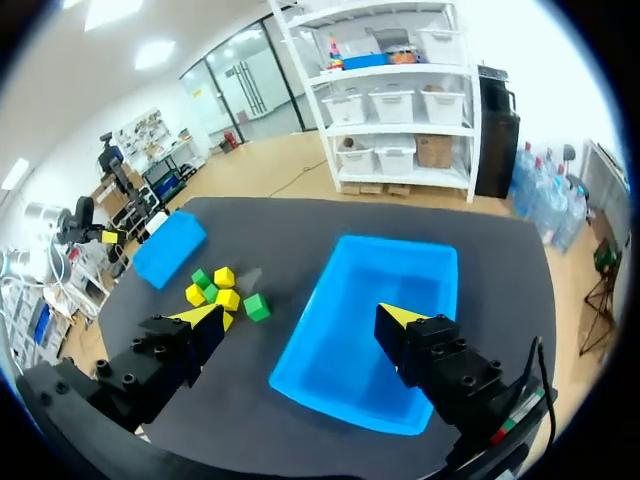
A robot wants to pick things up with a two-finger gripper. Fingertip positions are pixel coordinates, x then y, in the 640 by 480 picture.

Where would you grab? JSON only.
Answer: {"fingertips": [[247, 316], [273, 303]]}

